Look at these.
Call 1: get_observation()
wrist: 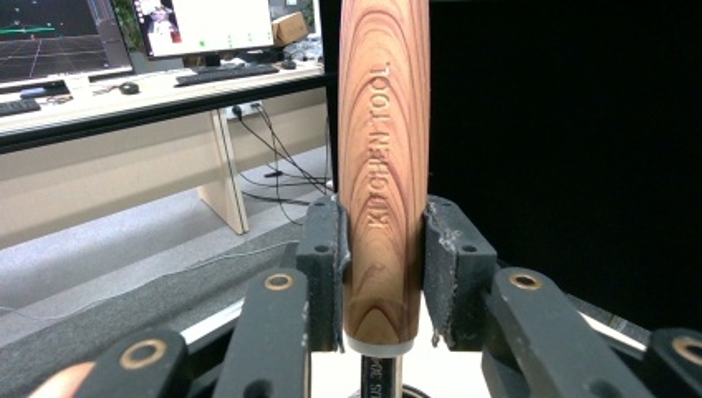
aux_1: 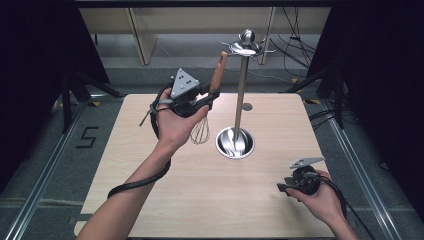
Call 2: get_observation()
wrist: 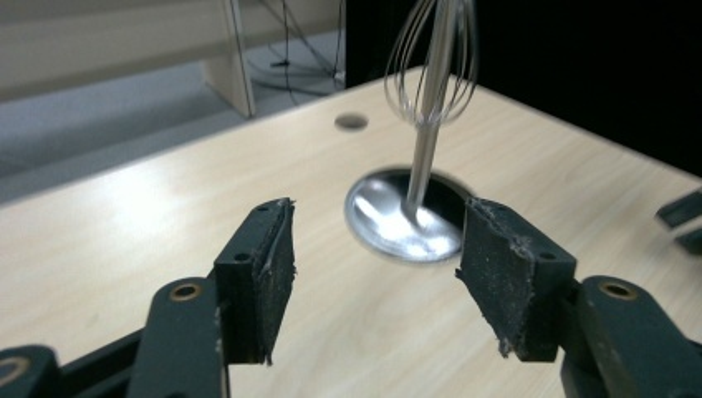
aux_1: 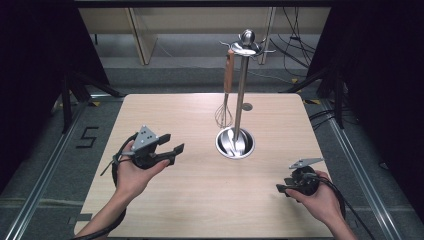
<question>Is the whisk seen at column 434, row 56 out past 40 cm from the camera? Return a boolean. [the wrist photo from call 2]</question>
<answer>false</answer>
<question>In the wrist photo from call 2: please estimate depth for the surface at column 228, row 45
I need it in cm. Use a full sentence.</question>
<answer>The photo places the surface at column 228, row 45 at a depth of 155.1 cm.</answer>
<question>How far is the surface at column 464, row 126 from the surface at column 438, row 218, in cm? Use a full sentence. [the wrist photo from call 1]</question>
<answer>The straight-line distance between the surface at column 464, row 126 and the surface at column 438, row 218 is 72.3 cm.</answer>
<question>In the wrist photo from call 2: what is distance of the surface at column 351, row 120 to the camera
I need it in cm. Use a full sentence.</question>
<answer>The camera's distance to the surface at column 351, row 120 comes out to 53.7 cm.</answer>
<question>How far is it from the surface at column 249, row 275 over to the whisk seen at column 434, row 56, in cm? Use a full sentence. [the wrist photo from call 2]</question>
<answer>Between the surface at column 249, row 275 and the whisk seen at column 434, row 56, the distance is 25.9 cm.</answer>
